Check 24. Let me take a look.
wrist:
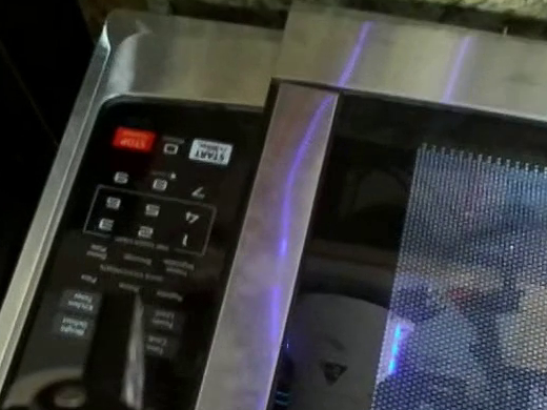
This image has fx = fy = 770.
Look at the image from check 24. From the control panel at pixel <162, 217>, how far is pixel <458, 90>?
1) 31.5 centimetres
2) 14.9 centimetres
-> 2
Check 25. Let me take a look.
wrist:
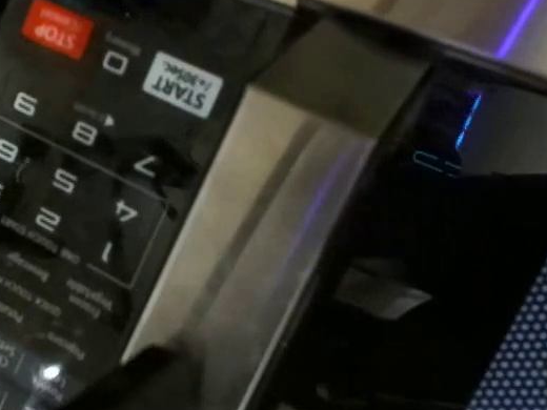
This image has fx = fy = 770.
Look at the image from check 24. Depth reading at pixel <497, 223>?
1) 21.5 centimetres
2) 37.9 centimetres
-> 2
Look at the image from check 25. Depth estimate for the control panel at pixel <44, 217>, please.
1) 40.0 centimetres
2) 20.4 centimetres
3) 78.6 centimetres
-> 2
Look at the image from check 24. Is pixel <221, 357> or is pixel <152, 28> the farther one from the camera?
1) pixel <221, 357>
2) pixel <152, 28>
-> 2
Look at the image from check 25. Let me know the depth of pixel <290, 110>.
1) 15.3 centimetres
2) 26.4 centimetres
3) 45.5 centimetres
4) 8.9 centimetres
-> 1
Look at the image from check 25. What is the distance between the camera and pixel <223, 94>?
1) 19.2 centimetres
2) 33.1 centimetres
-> 1
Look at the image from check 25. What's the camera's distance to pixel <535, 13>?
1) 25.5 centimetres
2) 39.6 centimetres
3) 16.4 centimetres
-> 3
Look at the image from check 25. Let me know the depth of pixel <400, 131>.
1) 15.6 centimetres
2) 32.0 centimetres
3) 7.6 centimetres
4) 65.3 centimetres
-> 1
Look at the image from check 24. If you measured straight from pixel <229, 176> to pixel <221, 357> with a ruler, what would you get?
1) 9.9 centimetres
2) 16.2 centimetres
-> 1
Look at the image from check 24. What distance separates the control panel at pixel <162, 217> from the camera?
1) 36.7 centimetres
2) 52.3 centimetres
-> 1
